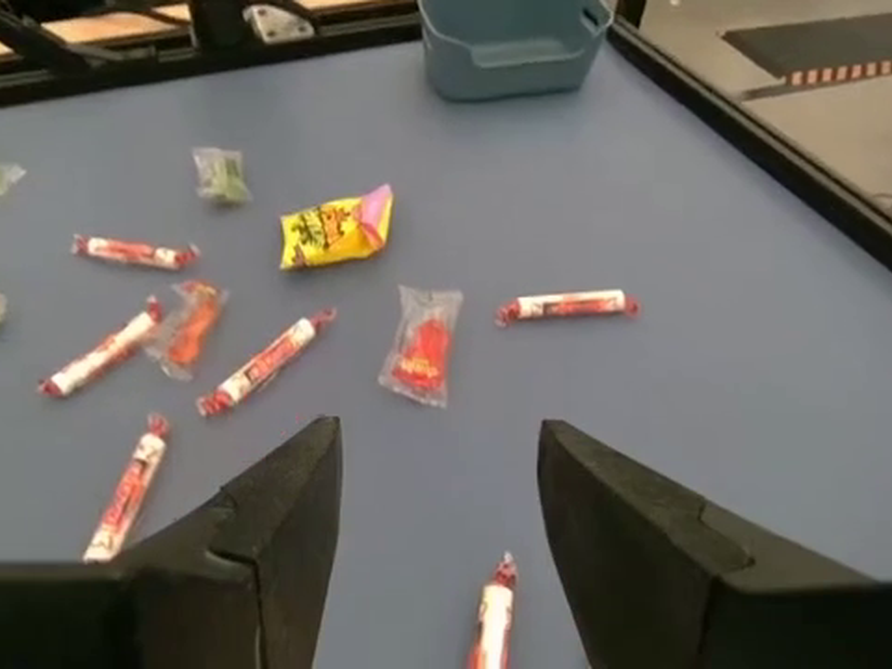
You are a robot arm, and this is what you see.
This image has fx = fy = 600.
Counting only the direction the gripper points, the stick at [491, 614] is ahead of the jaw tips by 88 millimeters.
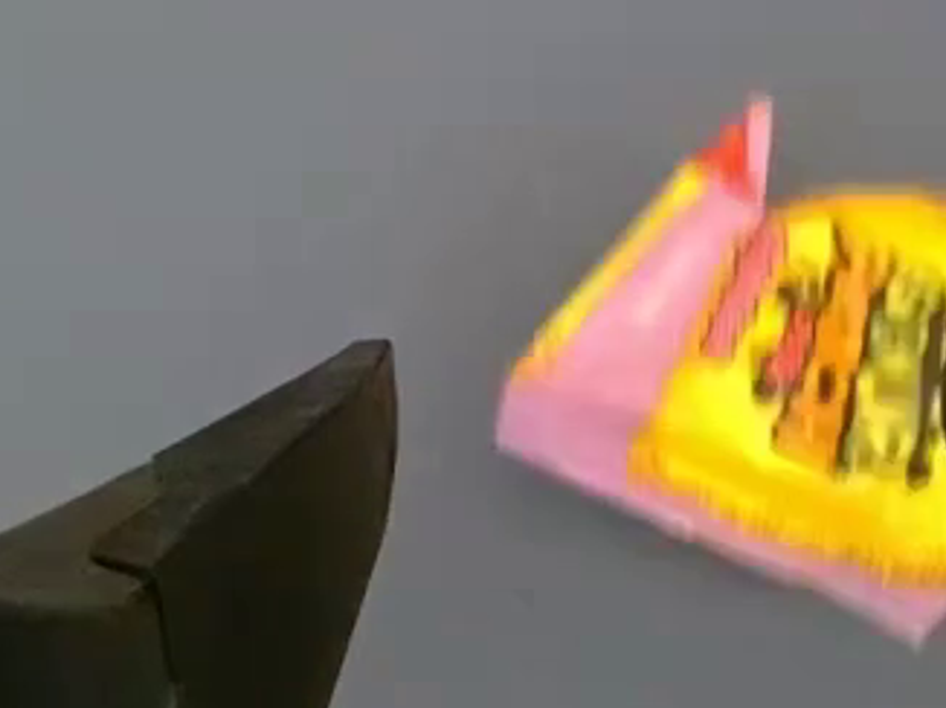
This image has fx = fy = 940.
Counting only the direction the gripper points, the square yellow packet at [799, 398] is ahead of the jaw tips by 29 millimeters.
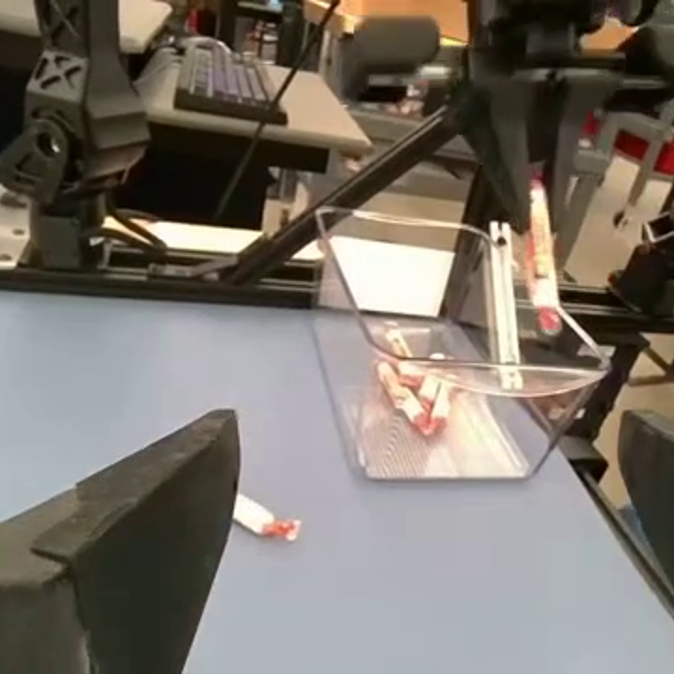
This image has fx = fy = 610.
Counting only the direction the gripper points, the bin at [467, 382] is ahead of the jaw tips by 197 millimeters.
